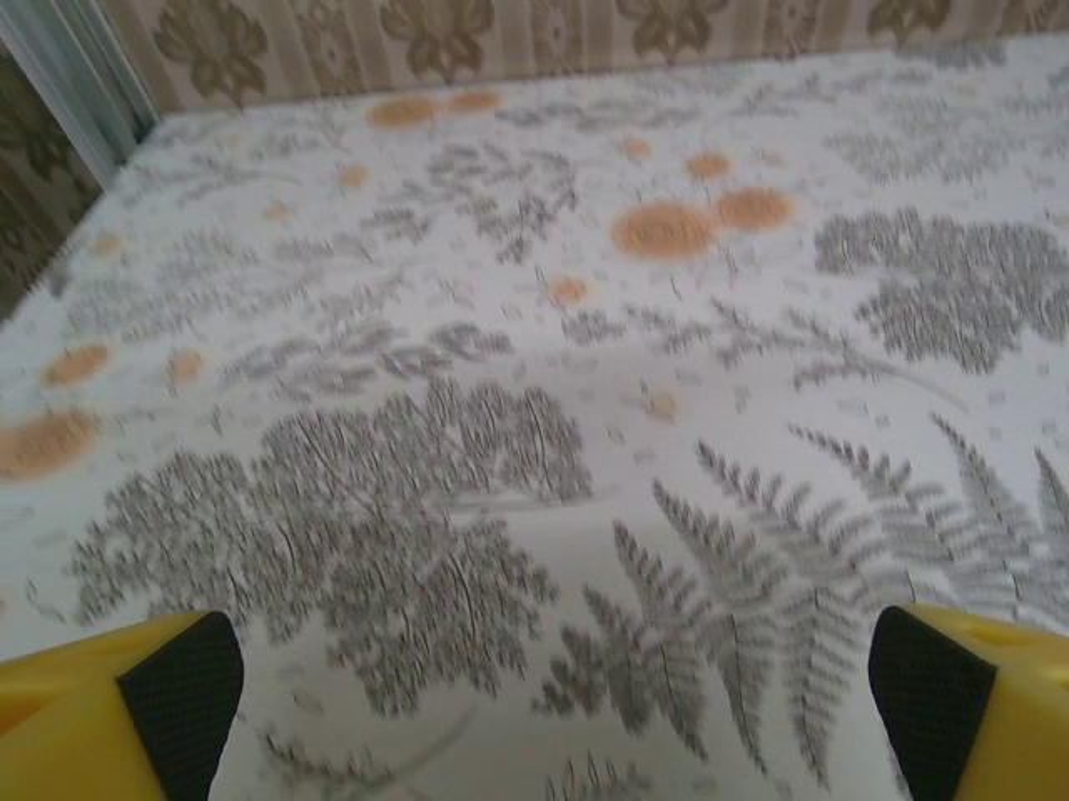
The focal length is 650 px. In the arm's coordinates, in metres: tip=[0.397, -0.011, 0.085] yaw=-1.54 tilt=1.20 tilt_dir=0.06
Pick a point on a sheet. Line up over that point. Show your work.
Sheet: pixel (555, 409)
Spot straight below the gripper: (576, 767)
Error right in the picture ~ -0.003 m
Error up in the picture ~ 0.105 m
Picture right, in the arm's axes = (cos(yaw), sin(yaw)) = (cos(-1.54), sin(-1.54)) = (0.031, -1.000)
Picture up, in the arm's axes = (-sin(yaw), cos(yaw)) = (1.000, 0.031)
Move = error right * picture right + error up * picture up = -0.003 * (0.031, -1.000) + 0.105 * (1.000, 0.031) = (0.105, 0.006) m
Target = tip + move = (0.397, -0.011) + (0.105, 0.006) = (0.502, -0.005) m
Distance to move = sqrt(0.105**2 + 0.006**2) = 0.105 m
Already lined up (within 0.02 m)? 0.105 >= 0.02, so no
